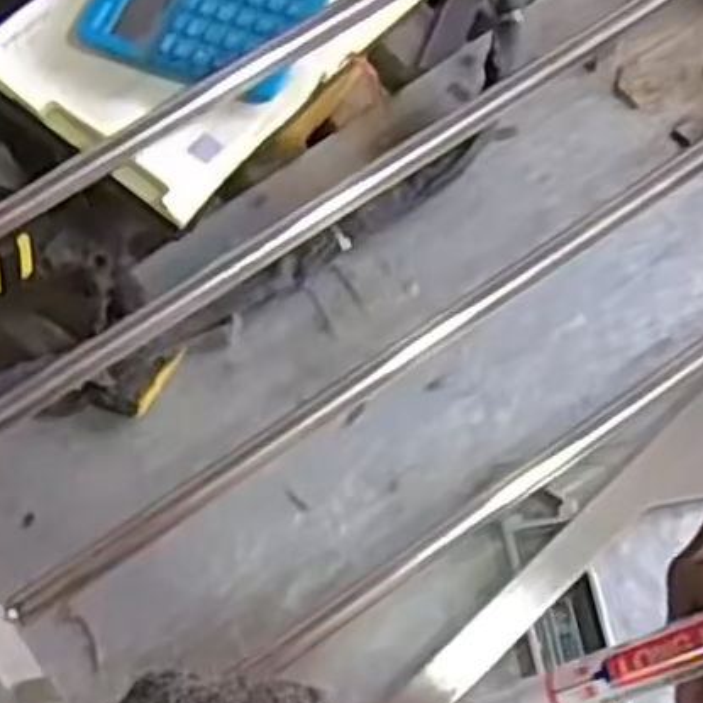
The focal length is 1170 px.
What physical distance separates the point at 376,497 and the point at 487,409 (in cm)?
8.8

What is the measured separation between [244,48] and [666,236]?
29.9 centimetres

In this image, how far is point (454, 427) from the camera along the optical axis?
72.3 cm

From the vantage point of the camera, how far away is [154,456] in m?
0.735

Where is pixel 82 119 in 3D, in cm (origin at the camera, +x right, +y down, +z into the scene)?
(-17.4, -14.9, 75.5)

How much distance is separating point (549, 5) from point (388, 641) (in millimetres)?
506

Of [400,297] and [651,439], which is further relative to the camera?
[400,297]

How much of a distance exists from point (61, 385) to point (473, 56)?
38.2cm

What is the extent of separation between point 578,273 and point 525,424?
0.109 metres

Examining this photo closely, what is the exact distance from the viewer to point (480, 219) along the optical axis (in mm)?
793

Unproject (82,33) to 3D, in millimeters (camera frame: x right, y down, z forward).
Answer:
(-178, -210, 776)

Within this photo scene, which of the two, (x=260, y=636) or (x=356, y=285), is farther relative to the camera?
(x=356, y=285)

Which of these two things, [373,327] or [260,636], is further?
[373,327]

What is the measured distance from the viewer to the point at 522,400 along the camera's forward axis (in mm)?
725

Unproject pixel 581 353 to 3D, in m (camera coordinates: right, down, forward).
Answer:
(0.144, 0.001, 0.735)

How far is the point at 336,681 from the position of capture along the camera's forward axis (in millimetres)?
667

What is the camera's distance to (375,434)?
2.380 ft

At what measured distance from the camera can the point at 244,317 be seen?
2.499 feet

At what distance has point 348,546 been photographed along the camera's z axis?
2.270ft

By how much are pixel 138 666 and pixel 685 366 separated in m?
0.370

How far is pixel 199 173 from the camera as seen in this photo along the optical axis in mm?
734
